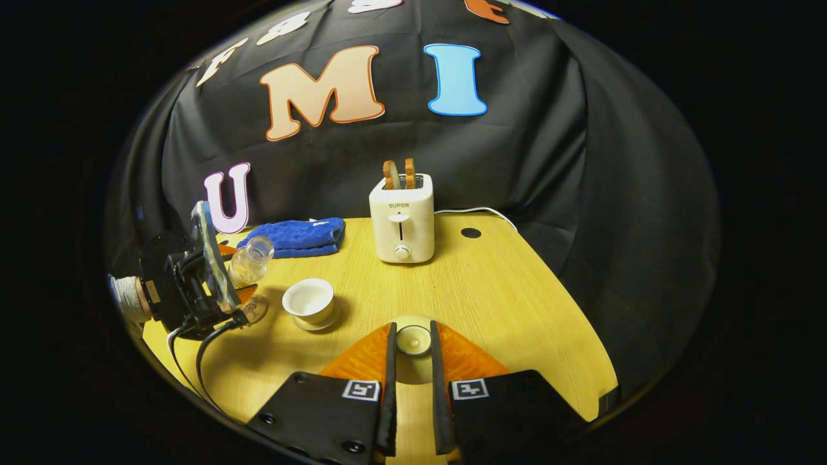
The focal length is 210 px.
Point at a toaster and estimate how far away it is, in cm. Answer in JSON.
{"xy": [400, 205], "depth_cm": 36.7}
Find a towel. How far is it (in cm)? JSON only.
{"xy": [300, 237], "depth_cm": 49.9}
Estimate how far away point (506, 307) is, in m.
0.31
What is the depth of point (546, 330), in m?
0.25
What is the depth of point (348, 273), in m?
0.42
